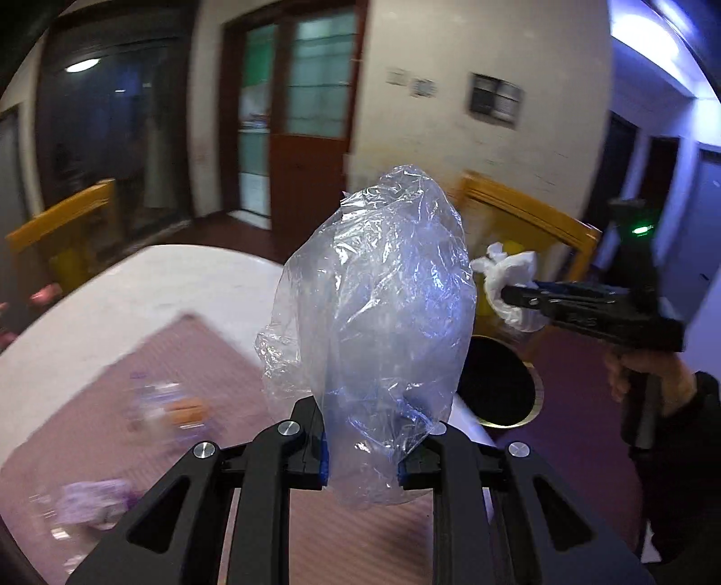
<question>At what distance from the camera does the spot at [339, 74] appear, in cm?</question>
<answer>144.6cm</answer>
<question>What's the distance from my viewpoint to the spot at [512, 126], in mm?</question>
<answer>1003mm</answer>
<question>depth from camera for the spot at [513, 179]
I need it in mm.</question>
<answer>1152mm</answer>
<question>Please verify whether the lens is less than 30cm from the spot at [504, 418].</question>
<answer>Nope</answer>
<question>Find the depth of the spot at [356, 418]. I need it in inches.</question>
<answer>3.2in</answer>
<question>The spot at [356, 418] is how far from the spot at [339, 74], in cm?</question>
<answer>213.8cm</answer>
